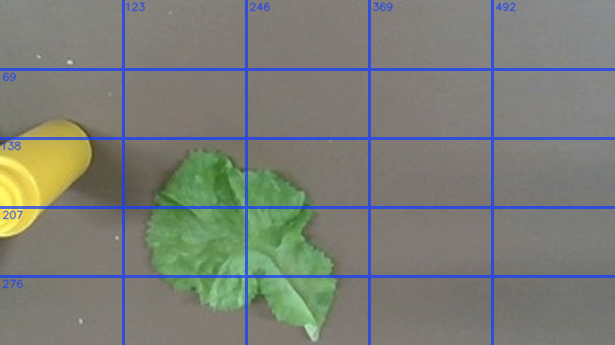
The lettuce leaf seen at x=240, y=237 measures 14.9cm across.
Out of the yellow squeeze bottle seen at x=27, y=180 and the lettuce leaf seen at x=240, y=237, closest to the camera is the yellow squeeze bottle.
